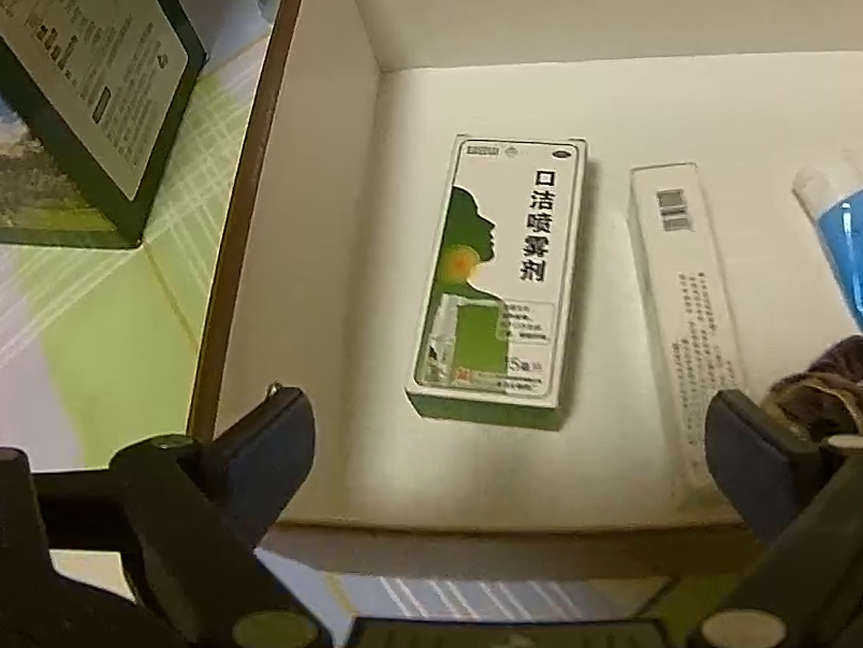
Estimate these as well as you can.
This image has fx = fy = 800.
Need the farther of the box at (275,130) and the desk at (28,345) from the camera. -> The desk
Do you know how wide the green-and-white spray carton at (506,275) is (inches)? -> 2.0 in
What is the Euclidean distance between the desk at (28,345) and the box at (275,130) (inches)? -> 7.9 in
